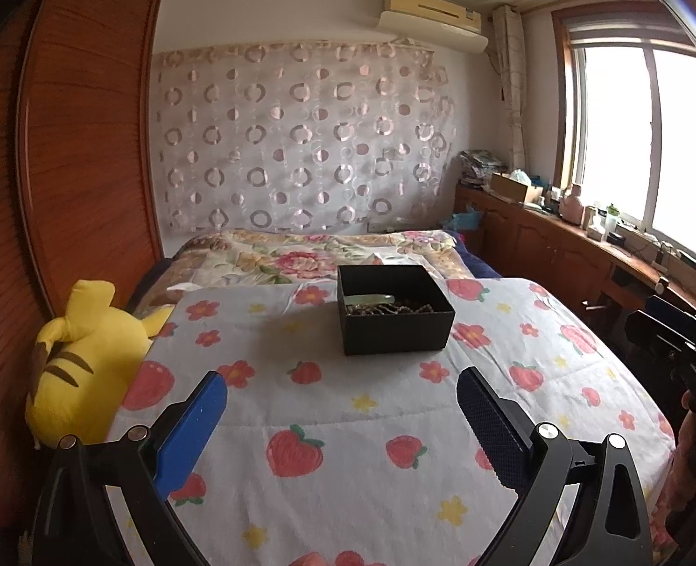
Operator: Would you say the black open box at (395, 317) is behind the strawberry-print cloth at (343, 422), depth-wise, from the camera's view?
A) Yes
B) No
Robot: A
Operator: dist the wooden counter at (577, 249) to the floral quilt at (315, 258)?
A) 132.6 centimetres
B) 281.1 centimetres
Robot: A
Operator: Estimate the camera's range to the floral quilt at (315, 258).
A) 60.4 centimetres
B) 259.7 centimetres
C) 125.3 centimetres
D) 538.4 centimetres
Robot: C
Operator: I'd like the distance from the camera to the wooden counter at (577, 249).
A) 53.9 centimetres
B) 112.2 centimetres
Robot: B
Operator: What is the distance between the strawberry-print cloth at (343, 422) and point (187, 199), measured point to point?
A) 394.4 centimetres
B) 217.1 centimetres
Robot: B
